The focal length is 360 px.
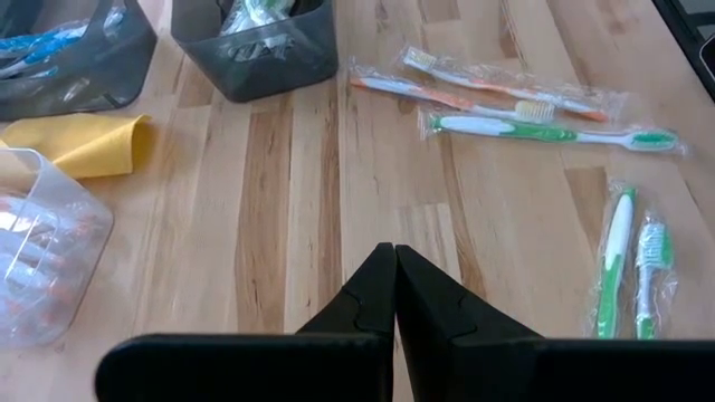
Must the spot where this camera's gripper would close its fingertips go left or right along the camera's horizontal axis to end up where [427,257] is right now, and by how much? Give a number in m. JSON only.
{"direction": "right", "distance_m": 0.042}

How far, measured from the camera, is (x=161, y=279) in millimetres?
298

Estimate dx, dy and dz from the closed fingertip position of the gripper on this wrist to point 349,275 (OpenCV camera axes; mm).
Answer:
(-18, 36, 170)

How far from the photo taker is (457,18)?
0.381 m

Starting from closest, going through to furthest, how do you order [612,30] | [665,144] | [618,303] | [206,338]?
[206,338], [618,303], [665,144], [612,30]

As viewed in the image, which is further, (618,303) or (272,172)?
(272,172)

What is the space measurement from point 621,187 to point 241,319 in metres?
0.312

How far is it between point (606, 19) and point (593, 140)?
0.487 feet

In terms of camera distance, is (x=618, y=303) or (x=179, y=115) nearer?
(x=618, y=303)

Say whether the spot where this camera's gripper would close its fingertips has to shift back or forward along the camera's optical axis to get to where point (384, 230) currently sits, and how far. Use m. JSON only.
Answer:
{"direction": "forward", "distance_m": 0.181}

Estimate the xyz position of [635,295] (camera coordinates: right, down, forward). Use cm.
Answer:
(18.9, 6.3, 24.5)

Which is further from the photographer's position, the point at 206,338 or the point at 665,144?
the point at 665,144

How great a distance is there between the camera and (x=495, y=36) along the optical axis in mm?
363

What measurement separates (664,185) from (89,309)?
469 millimetres

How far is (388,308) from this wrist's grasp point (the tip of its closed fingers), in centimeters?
4.2

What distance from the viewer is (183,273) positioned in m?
0.298

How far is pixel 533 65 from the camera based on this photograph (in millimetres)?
341

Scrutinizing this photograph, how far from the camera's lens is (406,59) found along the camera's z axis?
1.173 ft

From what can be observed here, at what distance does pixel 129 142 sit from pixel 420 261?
33.2 centimetres

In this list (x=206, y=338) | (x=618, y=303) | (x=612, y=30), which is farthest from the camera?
(x=612, y=30)

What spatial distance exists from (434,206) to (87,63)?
1.129ft

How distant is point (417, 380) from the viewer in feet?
0.258

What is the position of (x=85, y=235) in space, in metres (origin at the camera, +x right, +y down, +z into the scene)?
(-0.235, 0.027, 0.307)

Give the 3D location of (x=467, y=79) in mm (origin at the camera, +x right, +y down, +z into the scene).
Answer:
(101, -117, 340)

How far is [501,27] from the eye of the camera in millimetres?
367

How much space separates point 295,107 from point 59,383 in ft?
0.975

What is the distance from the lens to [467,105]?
0.330 meters
